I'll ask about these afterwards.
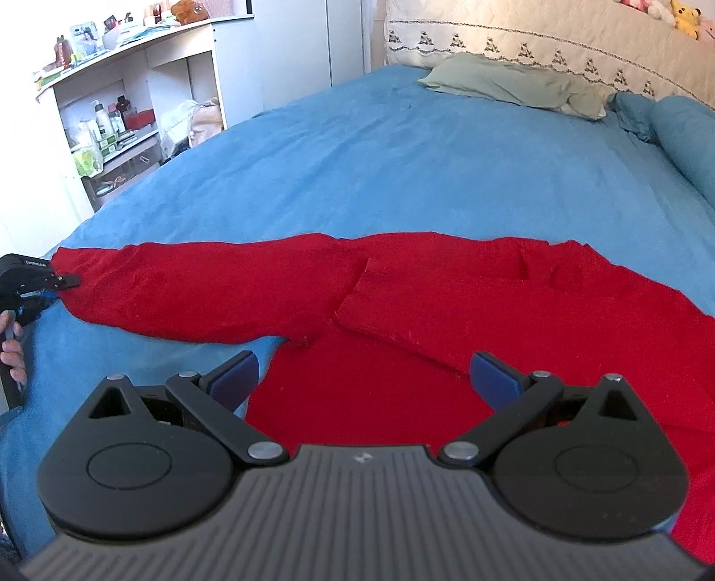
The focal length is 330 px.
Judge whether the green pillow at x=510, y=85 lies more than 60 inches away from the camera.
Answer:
No
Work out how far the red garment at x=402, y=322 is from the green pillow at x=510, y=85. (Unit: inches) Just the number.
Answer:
48.0
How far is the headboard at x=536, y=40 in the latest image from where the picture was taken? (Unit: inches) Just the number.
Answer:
44.4
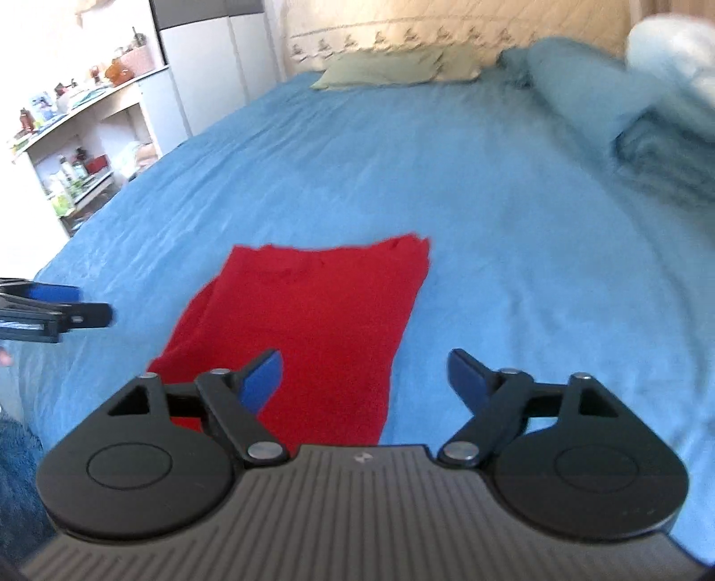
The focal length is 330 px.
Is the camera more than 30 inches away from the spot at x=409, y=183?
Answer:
No
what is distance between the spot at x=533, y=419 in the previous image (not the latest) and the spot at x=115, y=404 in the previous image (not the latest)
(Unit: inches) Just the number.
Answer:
4.4
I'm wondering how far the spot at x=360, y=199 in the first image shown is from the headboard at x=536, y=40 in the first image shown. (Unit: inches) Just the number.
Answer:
60.5
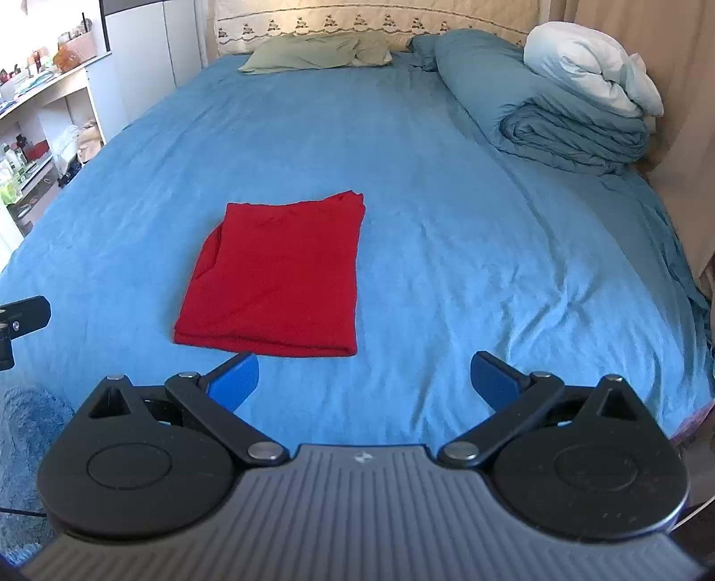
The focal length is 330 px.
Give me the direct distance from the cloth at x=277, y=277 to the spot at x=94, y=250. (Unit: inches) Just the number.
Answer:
16.6
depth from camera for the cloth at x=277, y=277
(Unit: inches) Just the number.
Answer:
18.5
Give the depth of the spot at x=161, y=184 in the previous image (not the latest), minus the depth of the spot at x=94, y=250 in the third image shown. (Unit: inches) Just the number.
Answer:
9.4
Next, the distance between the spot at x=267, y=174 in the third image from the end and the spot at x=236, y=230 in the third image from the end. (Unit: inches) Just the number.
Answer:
6.4
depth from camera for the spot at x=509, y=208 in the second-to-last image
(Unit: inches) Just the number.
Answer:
19.0
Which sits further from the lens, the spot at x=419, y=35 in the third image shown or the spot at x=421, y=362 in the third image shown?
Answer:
spot at x=419, y=35 in the third image shown
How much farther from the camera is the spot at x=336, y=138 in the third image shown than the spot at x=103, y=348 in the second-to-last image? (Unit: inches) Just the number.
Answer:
18.7
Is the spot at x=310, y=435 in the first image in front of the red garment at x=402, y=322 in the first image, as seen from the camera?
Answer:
Yes
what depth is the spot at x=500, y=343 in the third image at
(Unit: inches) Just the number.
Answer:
16.2
